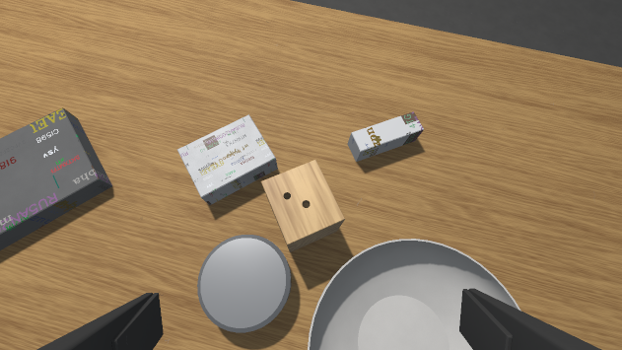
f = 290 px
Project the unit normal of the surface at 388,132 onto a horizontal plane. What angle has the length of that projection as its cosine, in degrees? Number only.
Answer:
90
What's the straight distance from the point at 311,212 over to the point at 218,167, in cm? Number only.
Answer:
11.6
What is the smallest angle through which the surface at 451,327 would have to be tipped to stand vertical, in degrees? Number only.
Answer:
66
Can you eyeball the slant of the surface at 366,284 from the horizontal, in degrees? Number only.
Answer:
29
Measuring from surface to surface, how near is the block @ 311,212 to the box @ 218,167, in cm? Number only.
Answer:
2.8
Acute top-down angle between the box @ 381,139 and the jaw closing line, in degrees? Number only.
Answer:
20
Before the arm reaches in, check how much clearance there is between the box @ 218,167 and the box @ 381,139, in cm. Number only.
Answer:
8.9
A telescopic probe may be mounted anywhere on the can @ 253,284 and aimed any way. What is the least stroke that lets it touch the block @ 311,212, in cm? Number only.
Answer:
0.7
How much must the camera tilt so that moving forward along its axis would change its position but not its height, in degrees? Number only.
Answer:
69
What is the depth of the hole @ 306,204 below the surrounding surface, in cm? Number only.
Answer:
0.9
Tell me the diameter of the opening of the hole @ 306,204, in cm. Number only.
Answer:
0.7
